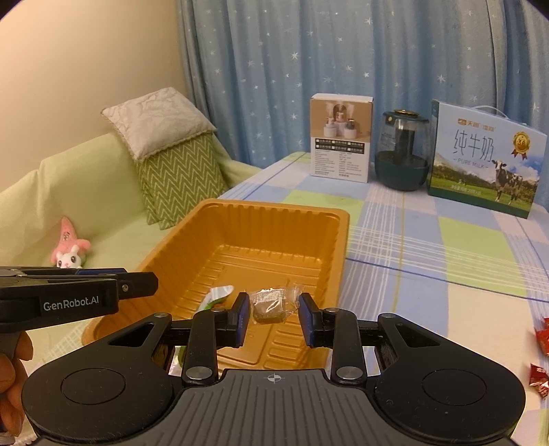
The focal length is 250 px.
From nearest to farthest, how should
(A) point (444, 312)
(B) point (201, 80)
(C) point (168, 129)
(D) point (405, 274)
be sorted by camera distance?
(A) point (444, 312)
(D) point (405, 274)
(C) point (168, 129)
(B) point (201, 80)

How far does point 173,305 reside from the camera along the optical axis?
0.941 ft

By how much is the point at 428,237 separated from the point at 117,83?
1486 millimetres

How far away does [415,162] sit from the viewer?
0.454 meters

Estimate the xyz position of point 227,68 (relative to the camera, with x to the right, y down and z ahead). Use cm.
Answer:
(-23.5, -86.8, 110.0)

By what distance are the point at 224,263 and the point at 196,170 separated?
2.848 feet

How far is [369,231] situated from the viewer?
382mm

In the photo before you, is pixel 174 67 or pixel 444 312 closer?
pixel 444 312

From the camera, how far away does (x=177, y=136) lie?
102.1 cm

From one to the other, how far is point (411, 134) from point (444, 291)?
12.73 inches

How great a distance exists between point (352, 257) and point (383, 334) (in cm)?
27.2

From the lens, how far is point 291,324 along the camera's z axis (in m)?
0.259

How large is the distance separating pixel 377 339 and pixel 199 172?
114.0cm

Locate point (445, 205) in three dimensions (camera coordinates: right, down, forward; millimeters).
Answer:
(346, -64, 430)

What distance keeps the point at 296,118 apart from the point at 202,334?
1031 mm

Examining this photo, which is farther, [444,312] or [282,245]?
[282,245]

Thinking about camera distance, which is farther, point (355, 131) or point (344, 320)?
point (355, 131)

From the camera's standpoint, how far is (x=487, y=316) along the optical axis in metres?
0.219

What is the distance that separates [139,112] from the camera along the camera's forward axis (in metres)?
0.962

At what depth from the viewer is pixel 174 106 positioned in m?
1.047

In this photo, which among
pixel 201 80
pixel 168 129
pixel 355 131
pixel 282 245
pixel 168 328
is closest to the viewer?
pixel 168 328

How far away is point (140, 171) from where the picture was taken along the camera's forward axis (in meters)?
1.054

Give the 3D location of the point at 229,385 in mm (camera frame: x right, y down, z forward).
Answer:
(-10, 35, 52)
